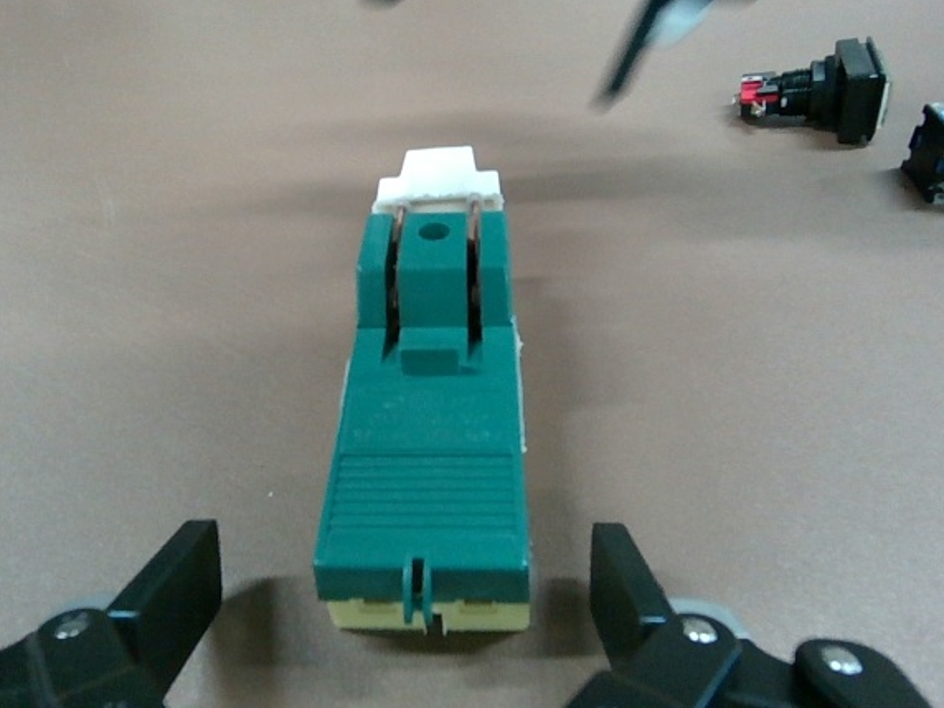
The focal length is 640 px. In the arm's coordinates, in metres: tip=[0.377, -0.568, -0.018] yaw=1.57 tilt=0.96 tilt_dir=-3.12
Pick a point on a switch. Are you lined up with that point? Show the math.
Switch: pixel (431, 429)
Spot straight below the gripper: (404, 560)
Gap right in the picture ≈ 0.009 m
Gap up in the picture ≈ 0.011 m
Picture right, in the arm's axes = (cos(yaw), sin(yaw)) = (cos(1.57), sin(1.57)) = (0.001, 1.000)
Picture up, in the arm's axes = (-sin(yaw), cos(yaw)) = (-1.000, 0.001)
Move = gap right * picture right + gap up * picture up = 0.009 * (0.001, 1.000) + 0.011 * (-1.000, 0.001) = (-0.011, 0.009) m
New position = tip + move = (0.377, -0.568) + (-0.011, 0.009) = (0.366, -0.559) m
Distance to move = sqrt((-0.011)^2 + 0.009^2) = 0.014 m
Lined up (within 0.02 m)? 0.014 < 0.02, so yes
